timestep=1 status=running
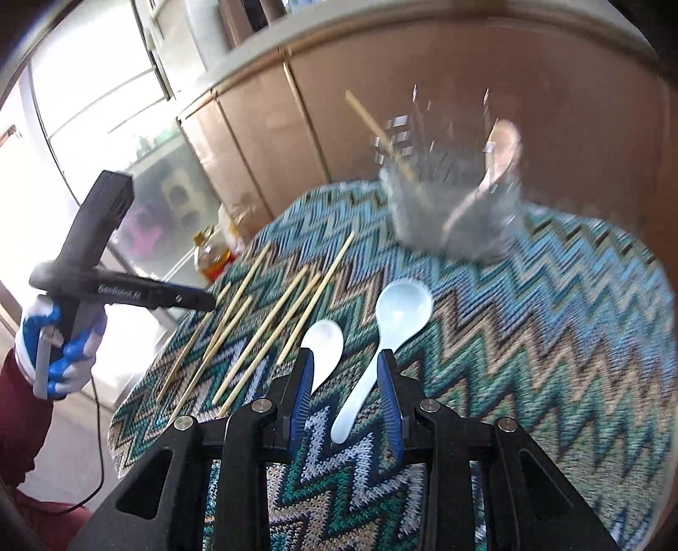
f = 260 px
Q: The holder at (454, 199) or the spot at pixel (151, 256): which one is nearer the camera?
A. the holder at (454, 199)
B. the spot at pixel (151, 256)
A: A
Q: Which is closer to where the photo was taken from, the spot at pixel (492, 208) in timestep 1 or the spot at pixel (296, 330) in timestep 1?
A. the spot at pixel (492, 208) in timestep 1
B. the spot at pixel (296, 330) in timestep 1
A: A
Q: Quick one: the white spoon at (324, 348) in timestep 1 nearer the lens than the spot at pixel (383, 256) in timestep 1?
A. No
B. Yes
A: B
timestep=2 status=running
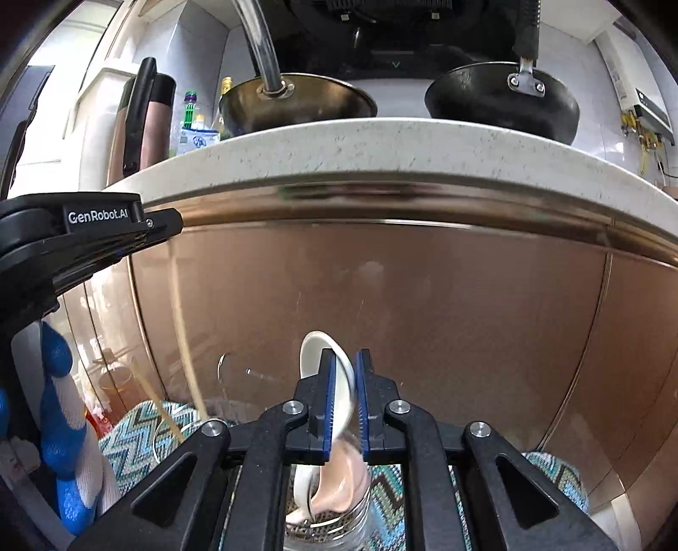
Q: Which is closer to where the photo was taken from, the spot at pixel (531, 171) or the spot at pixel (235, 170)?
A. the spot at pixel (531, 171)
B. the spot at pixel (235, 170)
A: A
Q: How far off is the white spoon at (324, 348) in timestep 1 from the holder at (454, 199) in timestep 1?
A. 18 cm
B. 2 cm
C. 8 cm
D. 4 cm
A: A
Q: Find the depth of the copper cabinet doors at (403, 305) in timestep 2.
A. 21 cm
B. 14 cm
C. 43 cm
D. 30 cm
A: A
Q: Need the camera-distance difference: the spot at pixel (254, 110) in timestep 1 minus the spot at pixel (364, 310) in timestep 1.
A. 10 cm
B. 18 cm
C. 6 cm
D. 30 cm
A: B
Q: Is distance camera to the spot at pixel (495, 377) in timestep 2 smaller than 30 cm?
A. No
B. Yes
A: B
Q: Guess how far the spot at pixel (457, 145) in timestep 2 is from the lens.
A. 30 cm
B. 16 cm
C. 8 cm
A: B
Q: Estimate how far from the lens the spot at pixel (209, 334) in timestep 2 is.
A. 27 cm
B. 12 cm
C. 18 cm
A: A
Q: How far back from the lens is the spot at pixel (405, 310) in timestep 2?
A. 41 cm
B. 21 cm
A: B
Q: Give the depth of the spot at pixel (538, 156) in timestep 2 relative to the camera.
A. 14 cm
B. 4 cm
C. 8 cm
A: A
